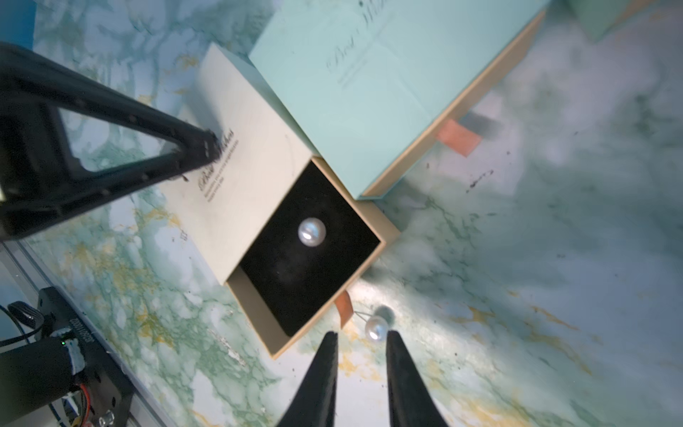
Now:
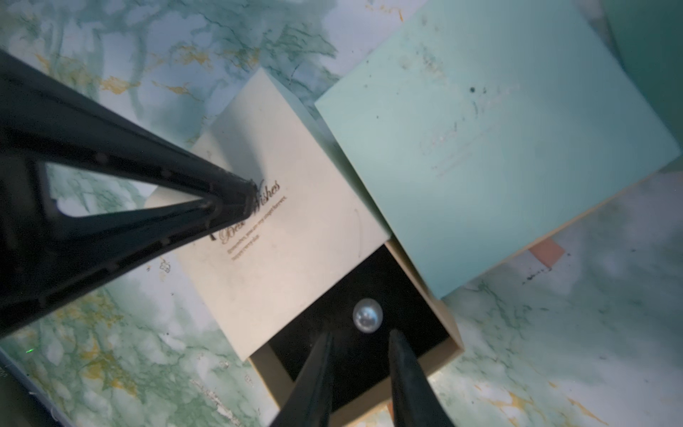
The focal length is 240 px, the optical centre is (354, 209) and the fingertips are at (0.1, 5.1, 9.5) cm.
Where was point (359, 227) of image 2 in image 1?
[289, 150]
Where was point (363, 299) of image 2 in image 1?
[306, 218]
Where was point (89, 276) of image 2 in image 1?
[89, 196]
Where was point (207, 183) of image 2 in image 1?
[168, 128]
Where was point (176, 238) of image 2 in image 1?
[153, 175]
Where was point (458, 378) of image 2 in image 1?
[418, 298]
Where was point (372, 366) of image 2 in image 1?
[325, 281]
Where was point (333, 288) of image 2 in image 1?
[280, 210]
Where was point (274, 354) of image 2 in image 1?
[250, 281]
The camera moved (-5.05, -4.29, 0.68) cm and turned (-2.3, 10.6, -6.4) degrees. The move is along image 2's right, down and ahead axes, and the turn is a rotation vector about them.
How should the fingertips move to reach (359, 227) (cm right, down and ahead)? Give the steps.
Match in image 1: (289, 150)
Lens distortion: small
Corrected for the turn = (289, 150) rotated by (2.3, -10.6, 6.4) degrees = (246, 125)
Disparity in x = 246 - 359 = -113 px
Pixels from centre = 246 - 354 = -108 px
Depth = (focal length * move right - pixels from centre * move ahead) / disparity = (240 * (-5.05) - (-108) * 0.68) / (-113) = (-1212 - (-73.44)) / (-113) = -1138.56 / (-113) = 10.1 cm
Right of the camera = (x - centre x) * depth / focal length = (359 - 354) * 10.1 / 240 = 0.2 cm
Down from the camera = (y - centre y) * depth / focal length = (227 - 209) * 10.1 / 240 = 0.8 cm
From the fingertips = (right, down, depth) - fingertips = (0.2, 0.8, 10.1) - (0.1, 5.1, 9.5) = (0.1, -4.3, 0.6) cm
If I closed now, would that point be between the fingertips? no
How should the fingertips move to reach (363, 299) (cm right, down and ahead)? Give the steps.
Match in image 1: (306, 218)
Lens distortion: small
Corrected for the turn = (306, 218) rotated by (2.3, -10.6, 6.4) degrees = (257, 200)
Disparity in x = 257 - 363 = -106 px
Pixels from centre = 257 - 354 = -97 px
Depth = (focal length * move right - pixels from centre * move ahead) / disparity = (240 * (-5.05) - (-97) * 0.68) / (-106) = (-1212 - (-65.96)) / (-106) = -1146.04 / (-106) = 10.8 cm
Right of the camera: about 0.4 cm
Down from the camera: about 3.8 cm
From the fingertips = (right, down, depth) - fingertips = (0.4, 3.8, 10.8) - (0.1, 5.1, 9.5) = (0.3, -1.3, 1.3) cm
If I closed now, would that point be between the fingertips? no
